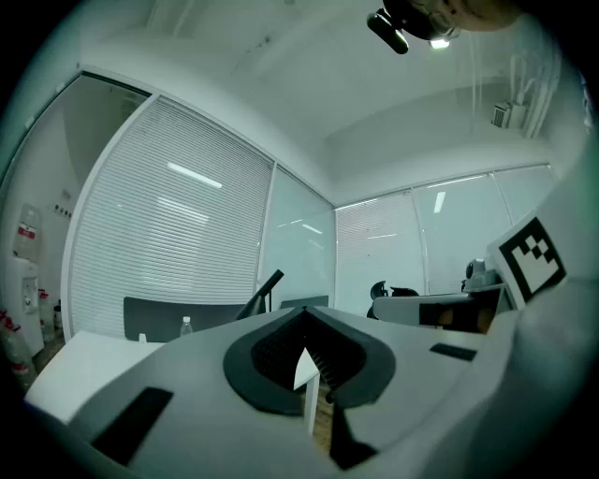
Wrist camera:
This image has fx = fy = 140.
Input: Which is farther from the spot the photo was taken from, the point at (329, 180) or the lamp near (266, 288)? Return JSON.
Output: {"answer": "point at (329, 180)"}
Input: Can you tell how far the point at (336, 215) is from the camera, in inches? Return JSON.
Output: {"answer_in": 84.0}
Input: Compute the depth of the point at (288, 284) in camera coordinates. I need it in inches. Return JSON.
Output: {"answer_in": 50.6}
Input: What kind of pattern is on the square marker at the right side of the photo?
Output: It has a black and white pattern of blocky squares, like a printed tracking tag.
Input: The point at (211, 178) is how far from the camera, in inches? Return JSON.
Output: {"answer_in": 34.5}
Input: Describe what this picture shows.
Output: A wide fisheye view from a gripper with dark jaws looks out over an office-like room with glass partitions, blinds and pale walls.
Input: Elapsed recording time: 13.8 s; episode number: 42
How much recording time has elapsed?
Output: The elapsed recording time is 13.8 s.
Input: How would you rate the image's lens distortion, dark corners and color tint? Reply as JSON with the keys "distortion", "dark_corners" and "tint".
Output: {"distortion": "strong fisheye", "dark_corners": true, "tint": "slightly green"}
